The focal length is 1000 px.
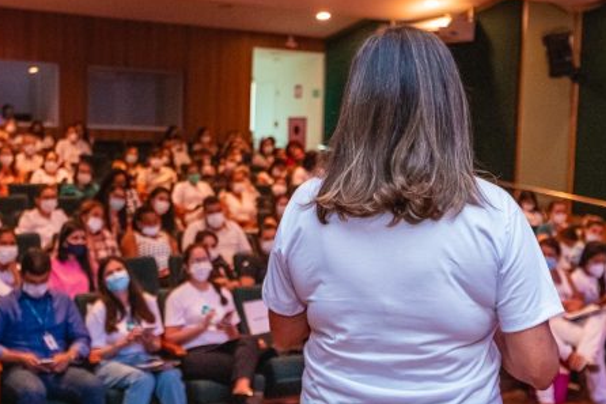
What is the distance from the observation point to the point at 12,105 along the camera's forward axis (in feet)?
44.4

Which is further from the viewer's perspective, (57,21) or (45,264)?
(57,21)

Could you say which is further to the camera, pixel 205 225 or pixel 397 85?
pixel 205 225

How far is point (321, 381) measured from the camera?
4.02 ft

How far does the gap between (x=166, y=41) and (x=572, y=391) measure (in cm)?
965

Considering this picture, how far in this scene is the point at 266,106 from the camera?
17.0m

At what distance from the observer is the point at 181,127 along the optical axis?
14433 millimetres

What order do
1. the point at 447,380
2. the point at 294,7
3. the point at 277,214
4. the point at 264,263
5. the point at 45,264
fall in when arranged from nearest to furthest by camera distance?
the point at 447,380 < the point at 45,264 < the point at 264,263 < the point at 277,214 < the point at 294,7

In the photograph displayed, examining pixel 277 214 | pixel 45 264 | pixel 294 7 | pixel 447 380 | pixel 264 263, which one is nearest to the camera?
pixel 447 380

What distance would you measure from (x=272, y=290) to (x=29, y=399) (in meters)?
3.07

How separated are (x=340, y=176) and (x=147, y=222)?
5.45 meters

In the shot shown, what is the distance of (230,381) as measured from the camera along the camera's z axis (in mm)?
4728

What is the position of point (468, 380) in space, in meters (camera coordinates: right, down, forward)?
(0.19, 0.21, 1.17)

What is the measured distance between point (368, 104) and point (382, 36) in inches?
3.6

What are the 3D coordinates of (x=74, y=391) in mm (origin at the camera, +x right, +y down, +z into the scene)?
(-985, 812, 4255)

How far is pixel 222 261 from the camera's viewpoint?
6158 millimetres

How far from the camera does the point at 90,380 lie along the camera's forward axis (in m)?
4.26

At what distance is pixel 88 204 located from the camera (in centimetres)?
626

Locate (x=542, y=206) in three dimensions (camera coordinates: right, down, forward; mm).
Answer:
(2652, 46, 11144)

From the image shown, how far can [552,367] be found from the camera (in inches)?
46.7

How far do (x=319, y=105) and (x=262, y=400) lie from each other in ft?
35.5

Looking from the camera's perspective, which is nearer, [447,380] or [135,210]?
[447,380]

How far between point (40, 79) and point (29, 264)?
32.1 feet
